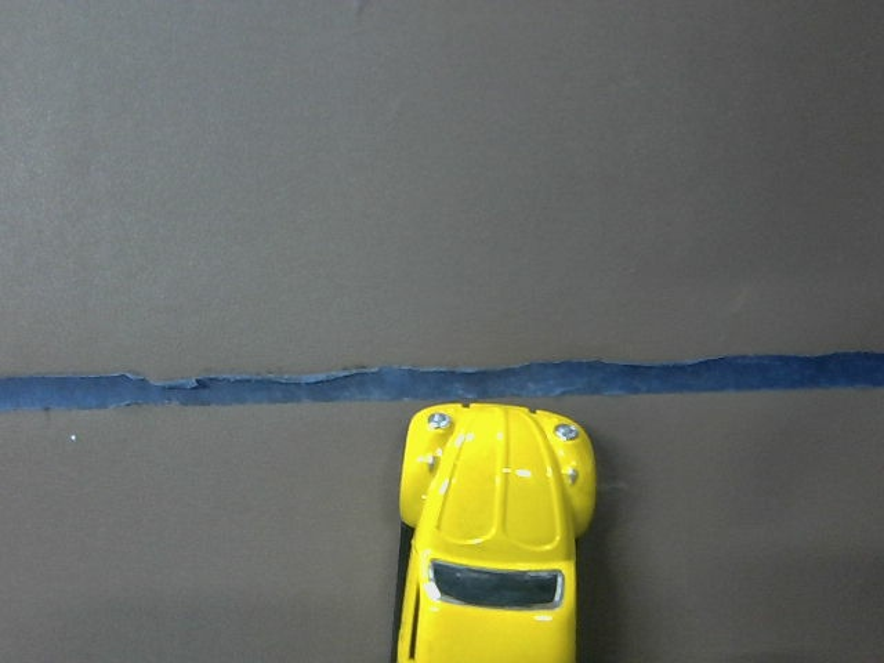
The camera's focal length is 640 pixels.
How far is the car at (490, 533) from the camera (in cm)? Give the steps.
Real size ≈ 3.6 cm
Opposite edges: (413, 532), (578, 536)
Size in pixels = sqrt((578 - 413)^2 + (536 - 532)^2) = 165 px
Distance = focal length * real size / size in pixels = 640 * 3.6 / 165 = 14.0 cm
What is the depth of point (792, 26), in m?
0.177
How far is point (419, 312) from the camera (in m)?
0.175
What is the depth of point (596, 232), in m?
0.175
